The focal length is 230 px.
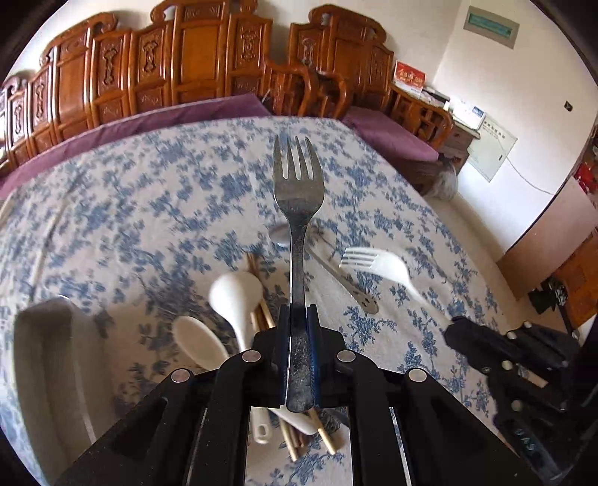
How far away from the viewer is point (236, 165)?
1.177 ft

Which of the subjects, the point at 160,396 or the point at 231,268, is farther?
the point at 231,268

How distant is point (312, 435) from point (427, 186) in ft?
4.217

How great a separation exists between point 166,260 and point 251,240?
0.105m

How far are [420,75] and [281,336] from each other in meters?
1.814

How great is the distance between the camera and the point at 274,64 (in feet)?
2.384

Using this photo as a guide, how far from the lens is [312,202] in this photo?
147 mm

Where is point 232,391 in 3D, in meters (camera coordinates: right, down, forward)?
(-0.021, 0.043, 0.061)

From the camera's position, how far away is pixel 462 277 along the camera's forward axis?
0.303m

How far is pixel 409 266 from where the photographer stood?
0.964 feet

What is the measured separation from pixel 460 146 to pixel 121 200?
1.734 metres

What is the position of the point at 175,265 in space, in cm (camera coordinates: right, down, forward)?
(-13.8, 1.2, 23.0)

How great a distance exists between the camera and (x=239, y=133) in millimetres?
435

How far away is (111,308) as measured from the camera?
0.181 metres

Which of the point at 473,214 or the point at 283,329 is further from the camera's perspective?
the point at 473,214

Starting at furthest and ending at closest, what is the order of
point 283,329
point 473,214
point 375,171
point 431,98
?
point 473,214 → point 431,98 → point 375,171 → point 283,329

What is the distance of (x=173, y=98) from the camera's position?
0.780 meters

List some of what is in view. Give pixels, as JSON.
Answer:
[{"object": "metal fork", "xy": [297, 187]}, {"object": "pale rectangular container", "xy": [49, 358]}]
